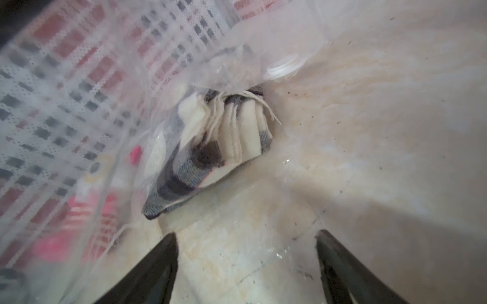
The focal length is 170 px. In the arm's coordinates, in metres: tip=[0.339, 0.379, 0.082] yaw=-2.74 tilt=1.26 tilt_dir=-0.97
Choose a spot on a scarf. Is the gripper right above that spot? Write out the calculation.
Scarf: pixel (210, 147)
Where the gripper would land: (288, 268)
Gap right in the picture ≈ -0.042 m
Gap up in the picture ≈ 0.092 m
Picture right, in the arm's axes = (cos(yaw), sin(yaw)) = (cos(-2.74), sin(-2.74)) = (-0.920, -0.391)
Picture up, in the arm's axes = (-sin(yaw), cos(yaw)) = (0.391, -0.920)
Move = gap right * picture right + gap up * picture up = -0.042 * (-0.920, -0.391) + 0.092 * (0.391, -0.920) = (0.075, -0.068) m
Goal = tip + move = (0.339, 0.379) + (0.075, -0.068) = (0.414, 0.311) m
Length of the move = sqrt(0.075^2 + (-0.068)^2) = 0.101 m
Lined up (within 0.02 m)? 0.101 >= 0.02, so no
